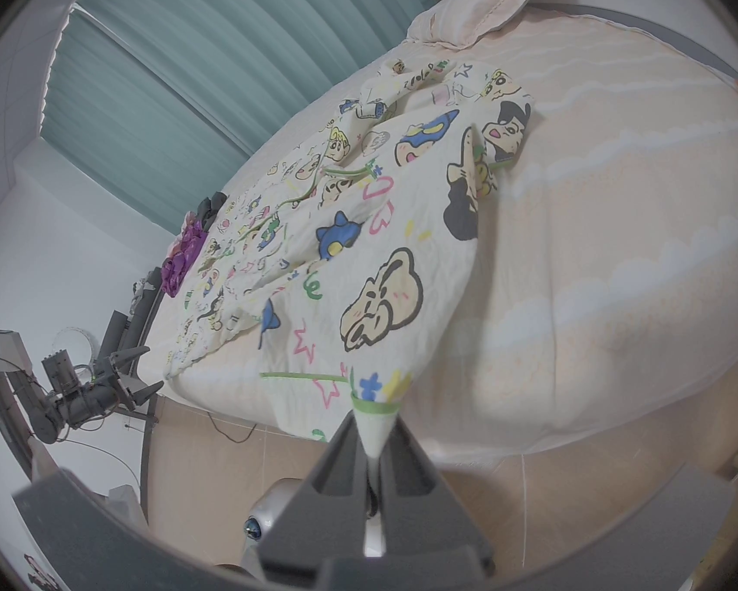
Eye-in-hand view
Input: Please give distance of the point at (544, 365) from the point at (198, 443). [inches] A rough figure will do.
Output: 62
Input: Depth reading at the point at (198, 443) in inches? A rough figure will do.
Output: 37
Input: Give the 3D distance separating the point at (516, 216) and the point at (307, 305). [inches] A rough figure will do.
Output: 5
